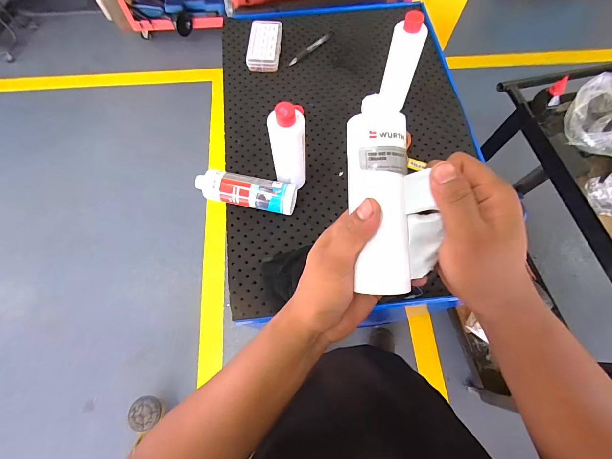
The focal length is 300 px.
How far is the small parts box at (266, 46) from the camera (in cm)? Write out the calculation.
Edge pixels: (266, 20), (261, 72)
Actual span ≈ 11.2 cm
Span in pixels = √((266 − 261)² + (72 − 20)²) = 52 px
Depth = focal length × actual span ÷ span in pixels = 300 × 11.2 ÷ 52 = 64.6 cm
